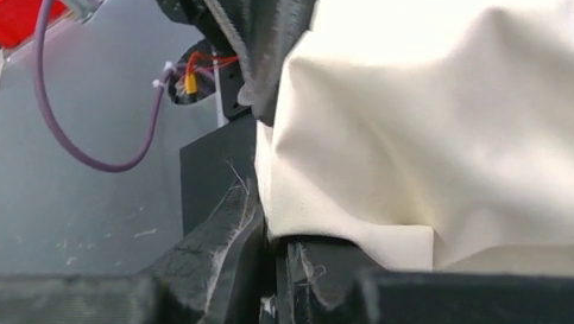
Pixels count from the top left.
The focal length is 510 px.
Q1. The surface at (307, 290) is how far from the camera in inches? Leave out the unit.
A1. 3.1

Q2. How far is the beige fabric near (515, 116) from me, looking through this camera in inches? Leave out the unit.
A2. 4.0

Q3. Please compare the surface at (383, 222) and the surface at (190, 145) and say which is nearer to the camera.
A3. surface at (383, 222)

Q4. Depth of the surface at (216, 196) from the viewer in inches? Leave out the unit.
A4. 16.9

